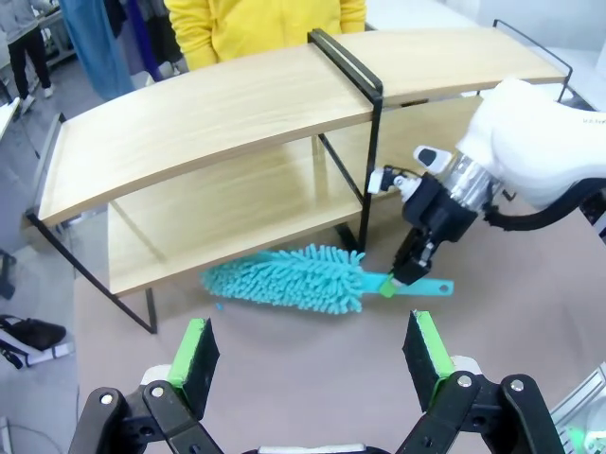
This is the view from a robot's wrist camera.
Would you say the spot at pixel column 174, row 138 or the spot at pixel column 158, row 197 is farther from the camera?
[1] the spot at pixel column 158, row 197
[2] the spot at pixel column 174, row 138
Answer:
[1] the spot at pixel column 158, row 197
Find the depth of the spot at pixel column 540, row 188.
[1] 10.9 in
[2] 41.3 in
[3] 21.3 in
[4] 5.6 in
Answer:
[1] 10.9 in
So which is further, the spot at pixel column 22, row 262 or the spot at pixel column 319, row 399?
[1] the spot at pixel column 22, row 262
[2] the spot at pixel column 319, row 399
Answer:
[1] the spot at pixel column 22, row 262
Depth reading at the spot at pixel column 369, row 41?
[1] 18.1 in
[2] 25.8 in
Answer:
[1] 18.1 in
